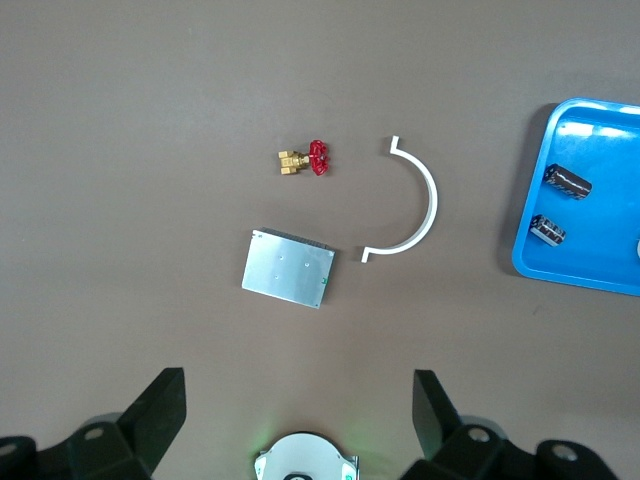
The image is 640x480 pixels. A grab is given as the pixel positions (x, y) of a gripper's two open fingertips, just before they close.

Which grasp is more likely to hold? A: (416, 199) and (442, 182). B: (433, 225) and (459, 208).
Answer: A

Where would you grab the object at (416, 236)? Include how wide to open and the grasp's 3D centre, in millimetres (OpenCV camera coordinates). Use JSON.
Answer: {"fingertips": [[419, 209], [439, 214]], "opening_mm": 31, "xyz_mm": [165, -50, 602]}

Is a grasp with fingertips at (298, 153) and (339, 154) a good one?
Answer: Yes

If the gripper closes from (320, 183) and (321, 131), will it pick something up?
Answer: Yes

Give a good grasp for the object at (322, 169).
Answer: [[318, 132], [318, 182]]

